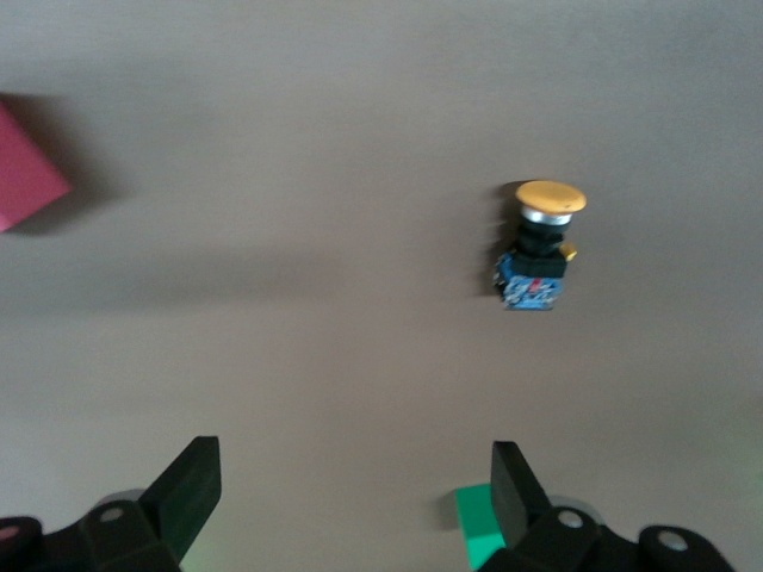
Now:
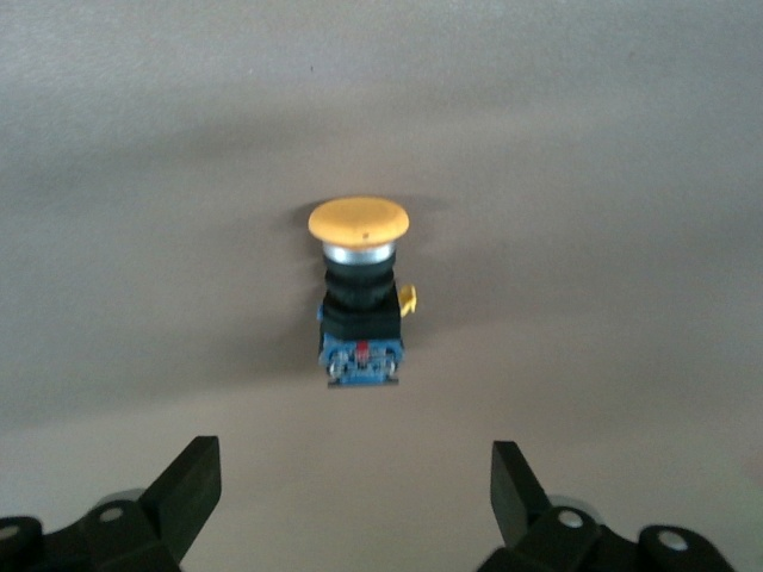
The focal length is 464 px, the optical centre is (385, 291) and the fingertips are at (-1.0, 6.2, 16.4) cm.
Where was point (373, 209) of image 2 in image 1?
[562, 190]
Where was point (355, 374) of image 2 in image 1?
[526, 301]
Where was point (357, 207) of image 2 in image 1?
[551, 188]
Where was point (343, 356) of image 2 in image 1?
[523, 288]
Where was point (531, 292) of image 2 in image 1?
[639, 256]
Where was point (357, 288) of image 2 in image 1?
[541, 241]
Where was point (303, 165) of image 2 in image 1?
[514, 156]
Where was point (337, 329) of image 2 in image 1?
[523, 268]
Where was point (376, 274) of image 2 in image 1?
[556, 233]
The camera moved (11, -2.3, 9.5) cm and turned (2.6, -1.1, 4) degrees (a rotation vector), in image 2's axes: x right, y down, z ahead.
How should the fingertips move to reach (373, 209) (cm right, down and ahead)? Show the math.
Same point in image 1: (562, 190)
Lens distortion: small
Corrected for the turn = (562, 190) rotated by (-2.6, 1.1, -4) degrees = (564, 199)
Disparity in x = 564 − 373 = 191 px
Pixels from centre = 564 − 385 = 179 px
Depth = (focal length × move right − pixels from centre × move ahead) / disparity = (464 × 11 − 179 × 9.5) / 191 = (5104 − 1700.5) / 191 = 3403.5 / 191 = 17.8 cm
Right of the camera = (x − centre x) × depth / focal length = (373 − 385) × 17.8 / 464 = -0.5 cm
Down from the camera = (y − centre y) × depth / focal length = (209 − 291) × 17.8 / 464 = -3.1 cm
From the fingertips = (right, down, depth) − fingertips = (-0.5, -3.1, 17.8) − (-1.0, 6.2, 16.4) = (0.5, -9.3, 1.4) cm
Between the fingers? no
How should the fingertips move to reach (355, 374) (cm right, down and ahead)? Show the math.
Same point in image 1: (526, 301)
Lens distortion: small
Corrected for the turn = (526, 301) rotated by (-2.6, 1.1, -4) degrees = (537, 312)
Disparity in x = 537 − 355 = 182 px
Pixels from centre = 537 − 385 = 152 px
Depth = (focal length × move right − pixels from centre × move ahead) / disparity = (464 × 11 − 152 × 9.5) / 182 = (5104 − 1444) / 182 = 3660 / 182 = 20.1 cm
Right of the camera = (x − centre x) × depth / focal length = (355 − 385) × 20.1 / 464 = -1.3 cm
Down from the camera = (y − centre y) × depth / focal length = (374 − 291) × 20.1 / 464 = 3.6 cm
From the fingertips = (right, down, depth) − fingertips = (-1.3, 3.6, 20.1) − (-1.0, 6.2, 16.4) = (-0.3, -2.6, 3.7) cm
Between the fingers? no
